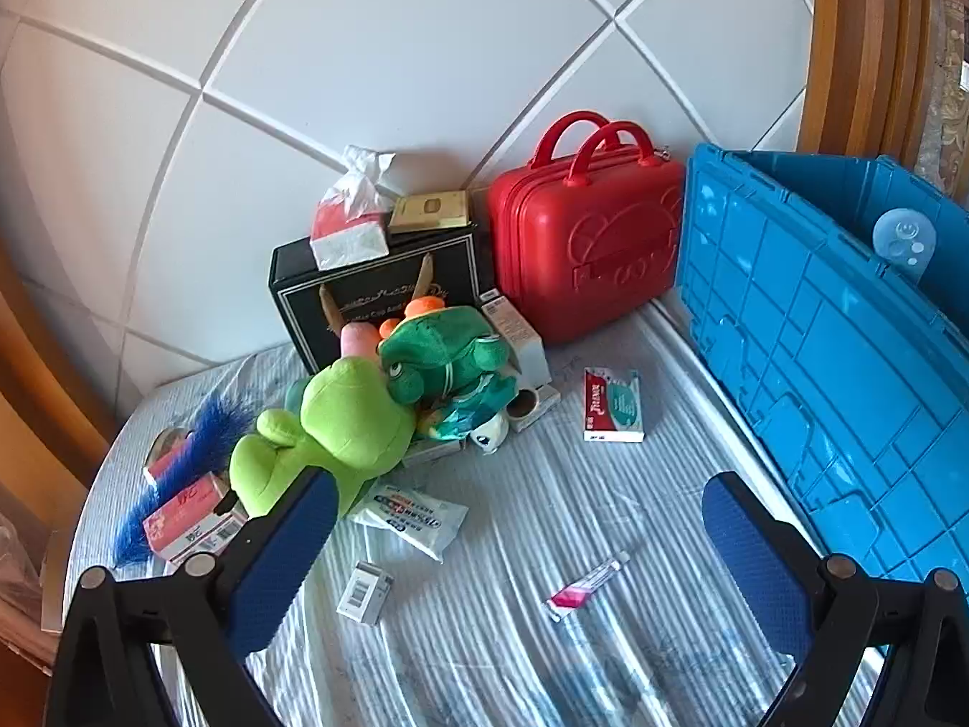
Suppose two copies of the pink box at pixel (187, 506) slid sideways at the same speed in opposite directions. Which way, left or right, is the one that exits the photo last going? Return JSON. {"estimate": "right"}
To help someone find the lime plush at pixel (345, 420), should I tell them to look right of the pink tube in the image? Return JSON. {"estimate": "no"}
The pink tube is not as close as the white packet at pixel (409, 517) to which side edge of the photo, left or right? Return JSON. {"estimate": "left"}
